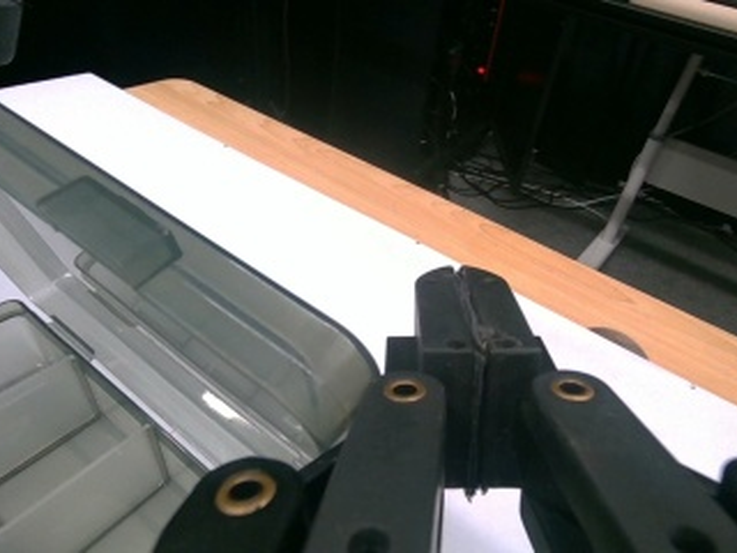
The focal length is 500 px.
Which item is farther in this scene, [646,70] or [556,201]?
[556,201]

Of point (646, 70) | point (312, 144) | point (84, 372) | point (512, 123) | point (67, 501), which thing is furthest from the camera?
point (512, 123)

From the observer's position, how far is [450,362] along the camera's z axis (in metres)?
0.077

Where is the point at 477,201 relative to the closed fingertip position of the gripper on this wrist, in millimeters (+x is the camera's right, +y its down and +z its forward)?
(371, -272, 1639)

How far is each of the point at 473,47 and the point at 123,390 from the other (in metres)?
1.863

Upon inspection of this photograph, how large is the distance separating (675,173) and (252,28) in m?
1.255

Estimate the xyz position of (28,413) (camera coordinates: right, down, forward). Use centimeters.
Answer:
(-13.2, 5.4, 20.7)

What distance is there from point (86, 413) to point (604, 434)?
0.233 metres

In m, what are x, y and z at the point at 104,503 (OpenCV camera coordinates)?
(-0.096, 0.083, 0.191)

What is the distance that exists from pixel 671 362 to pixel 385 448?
338mm

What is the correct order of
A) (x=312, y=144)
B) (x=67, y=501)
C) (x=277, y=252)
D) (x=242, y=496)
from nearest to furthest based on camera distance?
(x=242, y=496) < (x=67, y=501) < (x=277, y=252) < (x=312, y=144)

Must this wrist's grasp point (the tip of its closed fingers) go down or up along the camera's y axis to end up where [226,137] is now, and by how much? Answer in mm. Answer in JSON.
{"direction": "up", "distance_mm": 142}

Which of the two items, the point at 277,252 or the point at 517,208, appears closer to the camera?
the point at 277,252

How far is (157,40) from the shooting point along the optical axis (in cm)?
118.1

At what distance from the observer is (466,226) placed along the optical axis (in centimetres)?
42.7

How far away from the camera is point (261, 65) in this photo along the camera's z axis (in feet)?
4.524

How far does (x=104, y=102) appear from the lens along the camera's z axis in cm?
48.6

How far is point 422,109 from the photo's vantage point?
1495 millimetres

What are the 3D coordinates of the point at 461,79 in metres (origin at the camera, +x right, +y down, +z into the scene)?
(0.340, -0.713, 1.786)

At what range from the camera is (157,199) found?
37.8 cm

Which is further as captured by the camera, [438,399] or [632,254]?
[632,254]

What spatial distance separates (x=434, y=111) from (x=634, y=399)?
1.482 meters

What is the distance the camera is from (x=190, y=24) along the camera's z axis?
3.987 ft

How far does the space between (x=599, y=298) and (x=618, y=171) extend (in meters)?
1.608

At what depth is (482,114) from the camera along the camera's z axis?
1.963 m

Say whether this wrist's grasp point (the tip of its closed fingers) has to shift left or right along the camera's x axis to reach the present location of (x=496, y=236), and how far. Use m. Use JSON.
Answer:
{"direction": "right", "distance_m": 0.090}

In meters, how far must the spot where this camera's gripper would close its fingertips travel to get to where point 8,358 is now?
0.221
